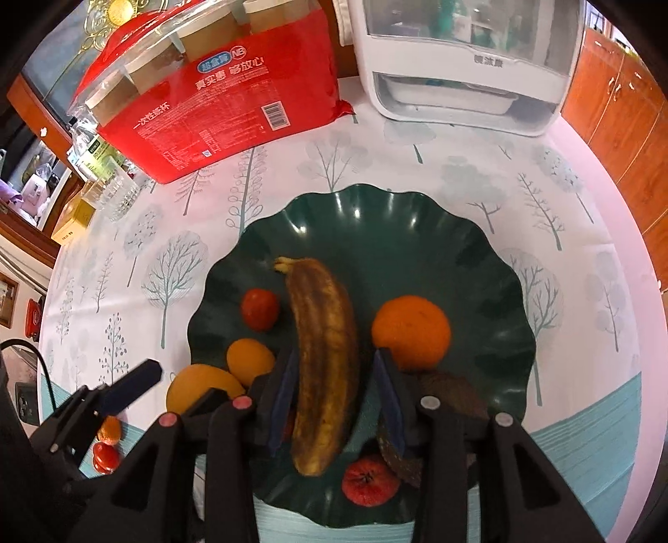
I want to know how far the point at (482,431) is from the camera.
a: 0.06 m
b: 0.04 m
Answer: a
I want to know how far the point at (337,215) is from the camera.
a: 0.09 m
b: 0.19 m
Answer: b
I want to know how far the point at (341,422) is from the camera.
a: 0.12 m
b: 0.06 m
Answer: a
